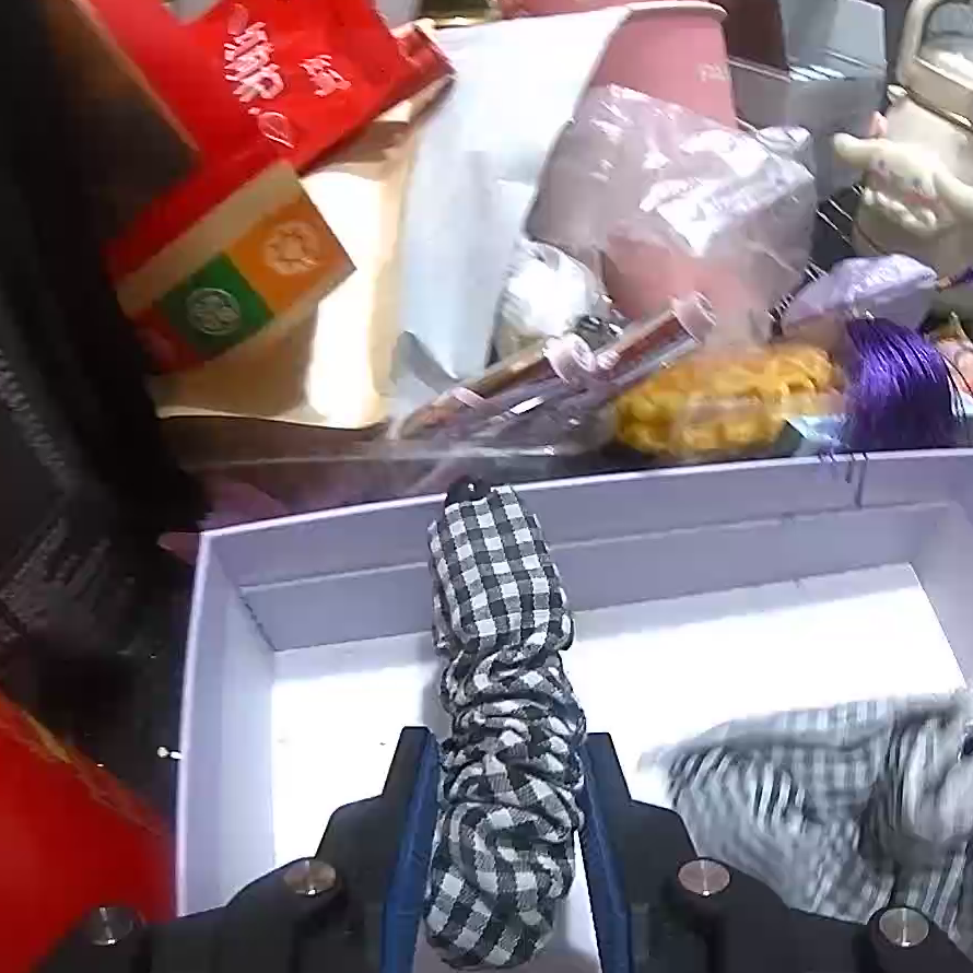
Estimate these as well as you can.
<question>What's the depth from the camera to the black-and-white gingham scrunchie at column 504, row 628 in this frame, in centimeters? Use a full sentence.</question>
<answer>In camera coordinates, the black-and-white gingham scrunchie at column 504, row 628 has a depth of 12.1 centimeters.</answer>
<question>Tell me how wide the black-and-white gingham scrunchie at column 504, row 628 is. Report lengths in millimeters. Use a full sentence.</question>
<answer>Measured across, the black-and-white gingham scrunchie at column 504, row 628 comes to 22 millimeters.</answer>
